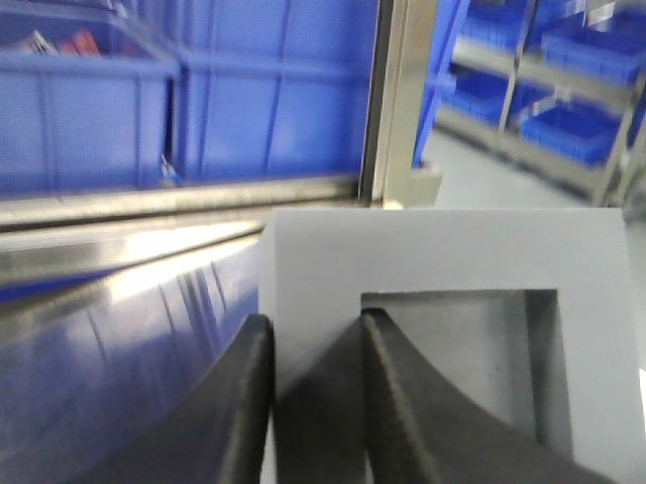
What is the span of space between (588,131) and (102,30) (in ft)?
8.477

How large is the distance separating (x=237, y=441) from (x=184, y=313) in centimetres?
47.4

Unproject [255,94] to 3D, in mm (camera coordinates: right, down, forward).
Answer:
(-76, -172, 666)

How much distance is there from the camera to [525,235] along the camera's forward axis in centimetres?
11.5

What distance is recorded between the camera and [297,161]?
75.2 cm

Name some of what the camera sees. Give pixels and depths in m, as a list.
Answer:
- blue bin (273,100): 0.683 m
- gray block (443,252): 0.112 m

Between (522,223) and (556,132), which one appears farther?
(556,132)

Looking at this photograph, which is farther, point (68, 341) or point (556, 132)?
point (556, 132)

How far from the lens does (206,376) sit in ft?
0.303

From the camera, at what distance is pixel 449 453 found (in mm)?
61

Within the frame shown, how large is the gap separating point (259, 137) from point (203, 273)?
219 millimetres

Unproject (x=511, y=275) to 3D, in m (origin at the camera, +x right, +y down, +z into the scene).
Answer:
(0.045, 0.012, 0.114)

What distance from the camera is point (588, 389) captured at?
11.4 centimetres

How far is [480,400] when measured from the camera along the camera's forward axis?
121mm

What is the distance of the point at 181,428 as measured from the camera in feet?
0.237

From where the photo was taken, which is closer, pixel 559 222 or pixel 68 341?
pixel 559 222

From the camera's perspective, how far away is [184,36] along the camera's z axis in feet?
1.998

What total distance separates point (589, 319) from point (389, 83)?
584 mm
